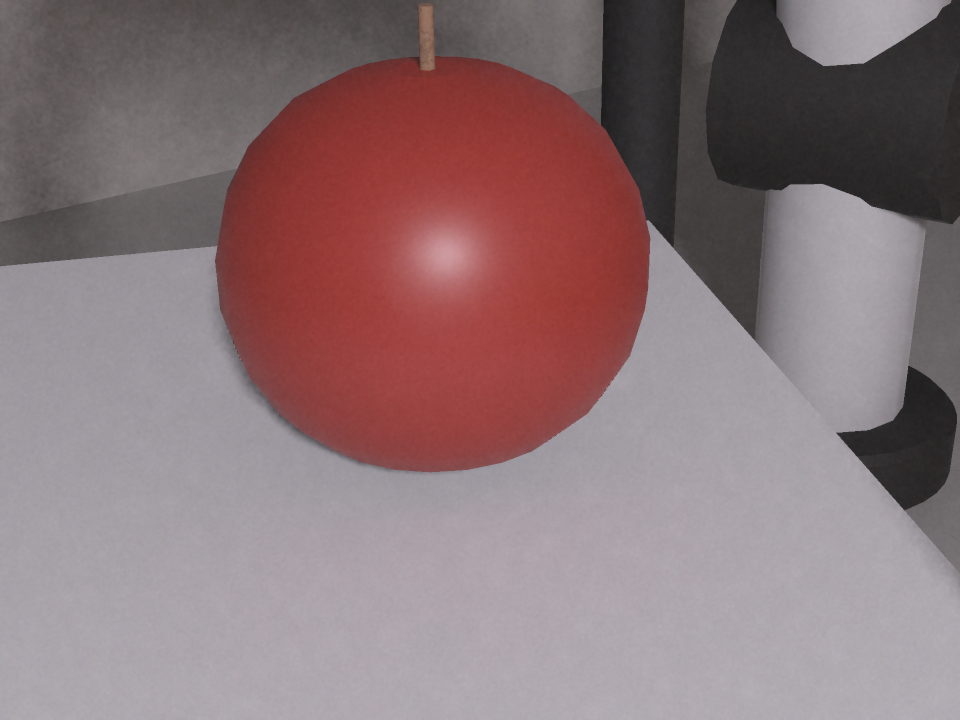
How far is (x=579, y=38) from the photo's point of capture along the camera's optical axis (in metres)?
1.30

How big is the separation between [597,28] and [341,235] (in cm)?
113.5

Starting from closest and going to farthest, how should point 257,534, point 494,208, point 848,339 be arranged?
point 494,208, point 257,534, point 848,339

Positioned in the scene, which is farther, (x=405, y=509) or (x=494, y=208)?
(x=405, y=509)

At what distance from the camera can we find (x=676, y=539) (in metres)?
0.23

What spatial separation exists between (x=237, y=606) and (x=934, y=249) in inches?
32.95

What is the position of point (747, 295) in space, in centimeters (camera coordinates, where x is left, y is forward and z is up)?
(-16.8, 91.2, 4.1)

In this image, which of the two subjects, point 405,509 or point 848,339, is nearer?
point 405,509

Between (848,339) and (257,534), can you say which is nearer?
(257,534)

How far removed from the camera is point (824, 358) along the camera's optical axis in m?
0.67

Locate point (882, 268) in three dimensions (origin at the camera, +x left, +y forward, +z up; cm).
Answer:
(-18.0, 64.9, 4.1)

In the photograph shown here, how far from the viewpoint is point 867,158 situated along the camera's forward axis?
2.001ft

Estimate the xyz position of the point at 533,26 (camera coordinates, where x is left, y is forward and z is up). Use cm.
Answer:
(-4.7, 126.5, 29.1)

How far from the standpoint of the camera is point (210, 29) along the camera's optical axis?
109.0cm

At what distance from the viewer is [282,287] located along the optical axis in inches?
8.66

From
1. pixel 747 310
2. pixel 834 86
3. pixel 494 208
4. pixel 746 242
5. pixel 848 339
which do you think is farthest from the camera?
pixel 746 242

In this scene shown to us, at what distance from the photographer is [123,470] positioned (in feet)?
0.83

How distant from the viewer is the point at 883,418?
27.15 inches

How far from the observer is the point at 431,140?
0.22 meters

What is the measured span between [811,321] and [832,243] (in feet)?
0.13

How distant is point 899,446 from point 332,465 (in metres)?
0.47

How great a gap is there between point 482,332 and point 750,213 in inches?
33.59

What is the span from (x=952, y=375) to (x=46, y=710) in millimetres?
694
